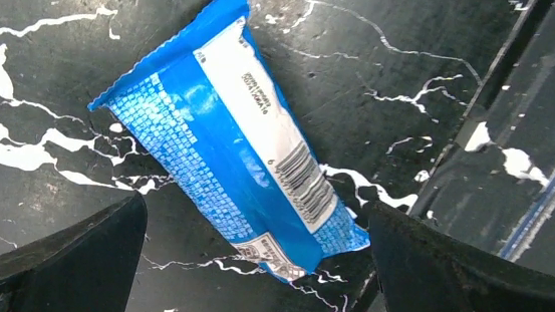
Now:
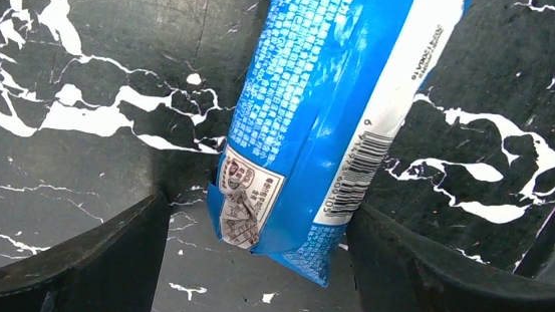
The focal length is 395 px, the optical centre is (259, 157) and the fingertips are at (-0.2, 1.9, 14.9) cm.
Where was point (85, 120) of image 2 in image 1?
[9, 155]
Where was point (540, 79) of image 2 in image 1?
[381, 147]
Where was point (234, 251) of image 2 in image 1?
[141, 273]
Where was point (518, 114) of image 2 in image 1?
[367, 171]
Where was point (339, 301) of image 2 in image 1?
out of view
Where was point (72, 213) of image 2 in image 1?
out of view
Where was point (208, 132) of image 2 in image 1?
[125, 172]
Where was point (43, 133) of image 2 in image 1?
out of view
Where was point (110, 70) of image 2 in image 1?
[39, 114]
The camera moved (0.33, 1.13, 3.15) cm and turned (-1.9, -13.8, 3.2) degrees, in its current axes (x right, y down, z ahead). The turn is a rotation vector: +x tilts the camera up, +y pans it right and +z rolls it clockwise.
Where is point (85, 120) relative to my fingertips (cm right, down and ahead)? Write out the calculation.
In image 1: (9, 155)
Lens distortion: small
Without the rotation = (9, 155) rotated by (1.9, 13.8, -3.2) degrees = (126, 153)
Parallax in x = 126 - 85 = 41 px
Pixels from centre = 126 - 259 = -133 px
Depth = (focal length * move right - pixels from centre * move ahead) / parallax = (395 * 0.33 - (-133) * 3.15) / 41 = (130.35 - (-418.95)) / 41 = 549.3 / 41 = 13.4 cm
Right of the camera = (x - centre x) * depth / focal length = (85 - 259) * 13.4 / 395 = -5.9 cm
Down from the camera = (y - centre y) * depth / focal length = (120 - 157) * 13.4 / 395 = -1.3 cm
Offset = (right, down, depth) - fingertips = (-5.9, -1.3, 13.4) - (-0.2, 1.9, 14.9) = (-5.7, -3.2, -1.5) cm
Between the fingers? no
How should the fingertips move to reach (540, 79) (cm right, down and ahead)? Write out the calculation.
In image 1: (381, 147)
Lens distortion: small
Without the rotation = (381, 147) rotated by (1.9, 13.8, -3.2) degrees = (495, 121)
Parallax in x = 495 - 540 = -45 px
Pixels from centre = 495 - 259 = 236 px
Depth = (focal length * move right - pixels from centre * move ahead) / parallax = (395 * 0.33 - 236 * 3.15) / (-45) = (130.35 - 743.4) / (-45) = -613.05 / (-45) = 13.6 cm
Right of the camera = (x - centre x) * depth / focal length = (540 - 259) * 13.6 / 395 = 9.7 cm
Down from the camera = (y - centre y) * depth / focal length = (79 - 157) * 13.6 / 395 = -2.7 cm
Offset = (right, down, depth) - fingertips = (9.7, -2.7, 13.6) - (-0.2, 1.9, 14.9) = (9.9, -4.6, -1.3) cm
Between the fingers? no
